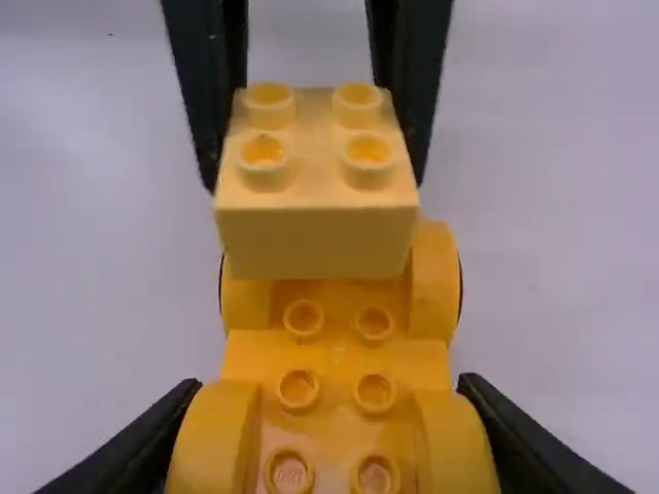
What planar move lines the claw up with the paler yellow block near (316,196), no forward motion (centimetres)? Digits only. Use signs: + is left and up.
+0.3, +5.3
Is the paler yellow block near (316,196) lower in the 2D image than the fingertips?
no
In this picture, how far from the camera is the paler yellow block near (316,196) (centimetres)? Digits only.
6.3
